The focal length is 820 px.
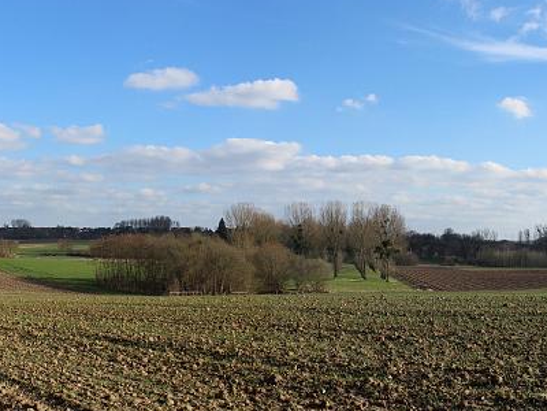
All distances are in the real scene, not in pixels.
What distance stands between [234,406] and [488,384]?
4.82 metres

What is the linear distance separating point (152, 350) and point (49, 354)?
2648 mm

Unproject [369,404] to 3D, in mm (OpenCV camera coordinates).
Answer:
(1460, 3026, 12632)

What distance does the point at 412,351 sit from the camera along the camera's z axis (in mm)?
19232

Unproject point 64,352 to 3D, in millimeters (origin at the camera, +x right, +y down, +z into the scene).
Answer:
(-4838, 3409, 18885)

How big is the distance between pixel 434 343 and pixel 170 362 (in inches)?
278

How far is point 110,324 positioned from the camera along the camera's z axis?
28.0 meters

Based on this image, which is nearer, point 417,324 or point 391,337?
point 391,337

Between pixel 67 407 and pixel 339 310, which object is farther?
pixel 339 310

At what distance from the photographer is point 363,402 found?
1282 centimetres

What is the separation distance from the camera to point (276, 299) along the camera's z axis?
5063cm

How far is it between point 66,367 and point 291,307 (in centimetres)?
2226

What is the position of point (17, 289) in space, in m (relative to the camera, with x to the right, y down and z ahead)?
(-24.80, 8.13, 78.47)

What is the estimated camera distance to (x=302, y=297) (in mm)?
53059

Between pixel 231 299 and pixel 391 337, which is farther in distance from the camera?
pixel 231 299

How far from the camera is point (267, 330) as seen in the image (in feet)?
82.3

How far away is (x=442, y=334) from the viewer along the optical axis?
22858mm

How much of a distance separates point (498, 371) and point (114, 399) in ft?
24.1

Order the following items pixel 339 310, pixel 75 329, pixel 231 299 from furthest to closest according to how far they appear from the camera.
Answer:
pixel 231 299 → pixel 339 310 → pixel 75 329

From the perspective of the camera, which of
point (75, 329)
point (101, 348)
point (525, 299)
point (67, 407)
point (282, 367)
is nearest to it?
point (67, 407)

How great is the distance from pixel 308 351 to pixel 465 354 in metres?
3.56

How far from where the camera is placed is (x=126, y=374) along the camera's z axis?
1542 cm

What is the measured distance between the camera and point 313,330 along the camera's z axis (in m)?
24.7
